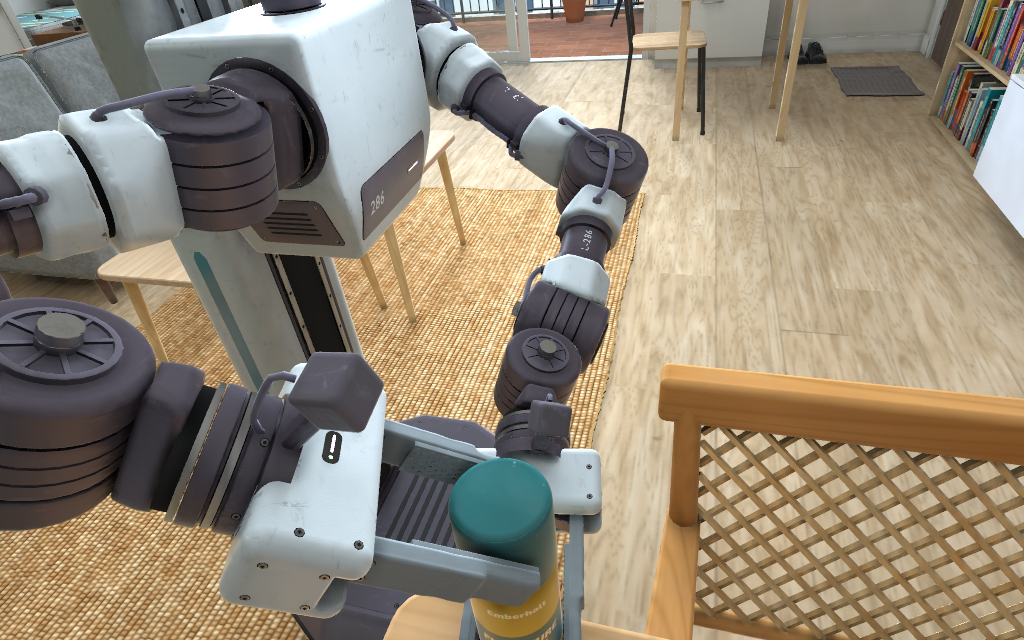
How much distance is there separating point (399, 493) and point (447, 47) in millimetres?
824

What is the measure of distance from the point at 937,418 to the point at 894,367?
1.388 metres

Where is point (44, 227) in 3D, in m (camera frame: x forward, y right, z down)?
(0.407, -0.321, -0.064)

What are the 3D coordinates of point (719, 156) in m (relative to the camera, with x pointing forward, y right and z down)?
(2.986, 1.046, -0.825)

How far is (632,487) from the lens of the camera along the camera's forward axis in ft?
4.739

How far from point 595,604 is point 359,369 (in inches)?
46.20

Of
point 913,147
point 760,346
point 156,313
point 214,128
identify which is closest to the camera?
point 214,128

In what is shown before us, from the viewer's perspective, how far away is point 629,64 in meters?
3.102

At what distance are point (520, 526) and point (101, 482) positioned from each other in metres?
0.185

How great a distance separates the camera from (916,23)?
4.018 metres

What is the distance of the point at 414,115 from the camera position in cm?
74.8

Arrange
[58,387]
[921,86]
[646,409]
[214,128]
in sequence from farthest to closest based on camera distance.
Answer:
[921,86] → [646,409] → [214,128] → [58,387]

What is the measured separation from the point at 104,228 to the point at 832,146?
128.03 inches

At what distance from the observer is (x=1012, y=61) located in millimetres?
2398

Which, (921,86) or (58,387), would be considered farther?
(921,86)

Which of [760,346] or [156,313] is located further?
[156,313]

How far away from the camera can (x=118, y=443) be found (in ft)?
0.791

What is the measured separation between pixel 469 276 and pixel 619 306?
60.2cm

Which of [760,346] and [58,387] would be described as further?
[760,346]

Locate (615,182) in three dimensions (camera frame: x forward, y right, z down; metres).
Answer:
(0.666, 0.116, -0.155)

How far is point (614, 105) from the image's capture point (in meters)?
3.782

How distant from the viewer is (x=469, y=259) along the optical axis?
238.7cm

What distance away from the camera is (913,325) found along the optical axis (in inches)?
71.76
